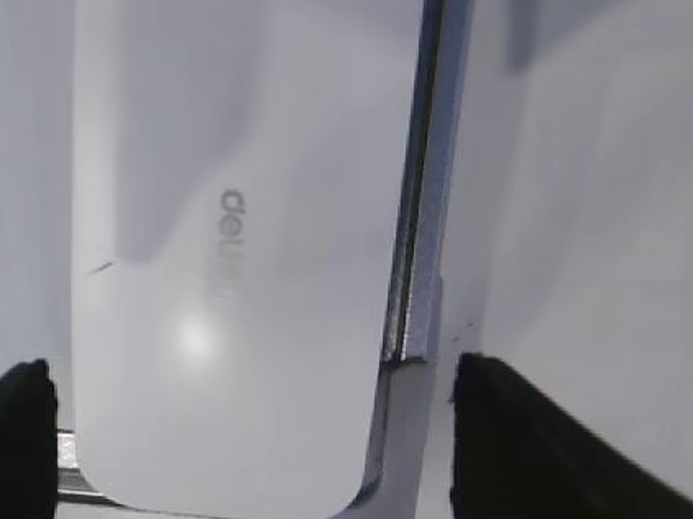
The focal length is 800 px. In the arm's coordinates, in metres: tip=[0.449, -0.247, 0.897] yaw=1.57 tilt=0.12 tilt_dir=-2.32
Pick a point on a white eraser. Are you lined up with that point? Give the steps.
White eraser: pixel (240, 191)
Spot straight below the gripper: (264, 308)
Error right in the image ≈ -0.004 m
Error up in the image ≈ 0.023 m
Image right, in the arm's axes = (cos(yaw), sin(yaw)) = (cos(1.57), sin(1.57)) = (0.001, 1.000)
Image up, in the arm's axes = (-sin(yaw), cos(yaw)) = (-1.000, 0.001)
Move = error right * image right + error up * image up = -0.004 * (0.001, 1.000) + 0.023 * (-1.000, 0.001) = (-0.023, -0.004) m
New position = tip + move = (0.449, -0.247) + (-0.023, -0.004) = (0.426, -0.251) m
Distance to move = sqrt((-0.023)^2 + (-0.004)^2) = 0.023 m
Lined up (within 0.02 m)? 0.023 >= 0.02, so no
